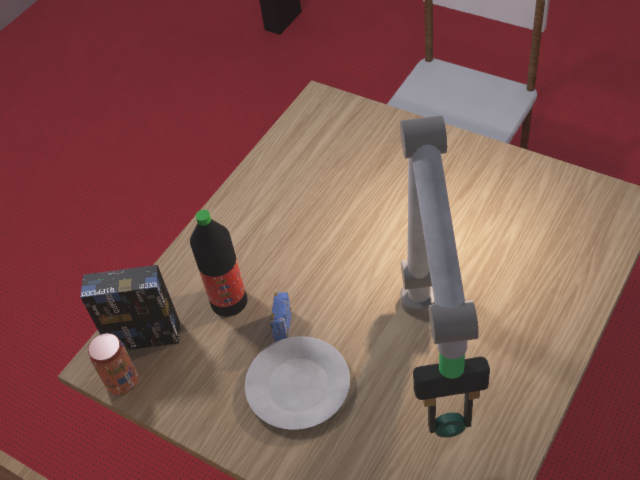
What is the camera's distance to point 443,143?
4.806 ft

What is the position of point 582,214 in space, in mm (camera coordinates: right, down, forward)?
(637, -62, 2116)

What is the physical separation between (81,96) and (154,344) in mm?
2190

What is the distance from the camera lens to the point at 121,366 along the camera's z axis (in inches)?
72.67

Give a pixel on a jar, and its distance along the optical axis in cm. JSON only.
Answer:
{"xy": [113, 364], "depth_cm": 182.4}

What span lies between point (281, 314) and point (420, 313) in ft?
1.027

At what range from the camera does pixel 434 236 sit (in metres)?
1.441

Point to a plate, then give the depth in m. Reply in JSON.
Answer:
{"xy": [297, 382], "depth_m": 1.892}

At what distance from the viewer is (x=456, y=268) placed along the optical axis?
1435 mm

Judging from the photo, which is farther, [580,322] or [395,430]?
[580,322]

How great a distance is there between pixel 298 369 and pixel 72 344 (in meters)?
1.381

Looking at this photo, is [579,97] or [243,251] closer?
[243,251]

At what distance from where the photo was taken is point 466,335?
1.415 m

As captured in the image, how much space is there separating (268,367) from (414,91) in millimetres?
1408

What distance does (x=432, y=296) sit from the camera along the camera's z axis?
6.441 feet

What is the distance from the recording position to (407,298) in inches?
77.42

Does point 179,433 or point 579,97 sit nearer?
point 179,433

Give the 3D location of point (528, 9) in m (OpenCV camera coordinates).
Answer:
(0.651, -0.720, 2.721)

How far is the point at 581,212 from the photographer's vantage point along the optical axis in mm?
2120
